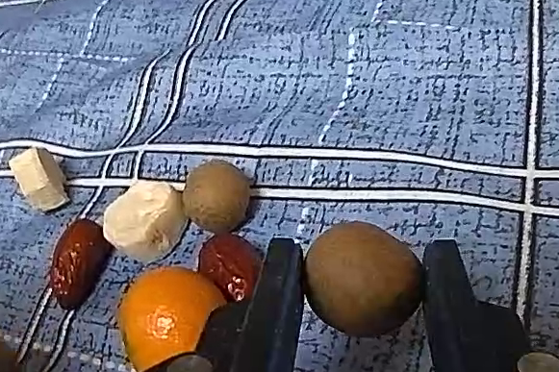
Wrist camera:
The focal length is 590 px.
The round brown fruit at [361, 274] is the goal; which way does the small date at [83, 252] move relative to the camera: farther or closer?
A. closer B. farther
A
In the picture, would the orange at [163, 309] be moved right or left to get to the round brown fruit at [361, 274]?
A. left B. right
B
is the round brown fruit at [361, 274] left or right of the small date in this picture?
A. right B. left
A
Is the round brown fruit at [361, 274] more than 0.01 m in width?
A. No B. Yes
B
